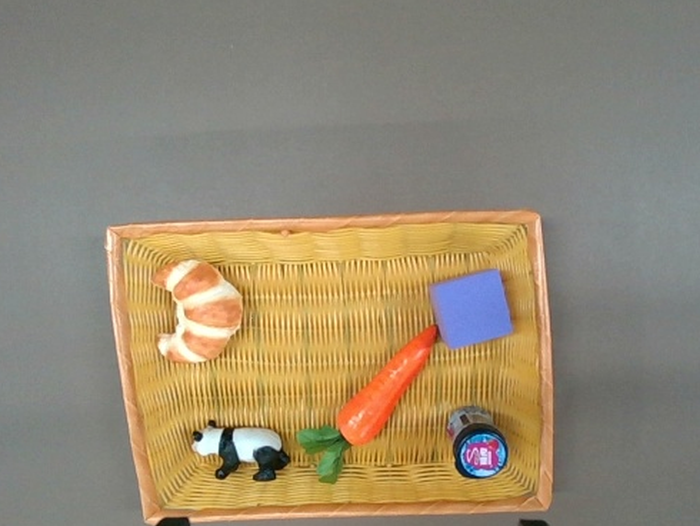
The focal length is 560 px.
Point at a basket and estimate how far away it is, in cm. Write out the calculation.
Pixel: (335, 288)
Endpoints: (121, 375), (550, 359)
Span in the image = sqrt((550 - 121)^2 + (375 - 359)^2) = 429 px
True span ≈ 40.0 cm
Distance from the camera = focal length * true span / span in the image = 560 * 40.0 / 429 = 52.2 cm
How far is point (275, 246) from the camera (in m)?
0.529
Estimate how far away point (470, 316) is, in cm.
50.6
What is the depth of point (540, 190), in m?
0.558
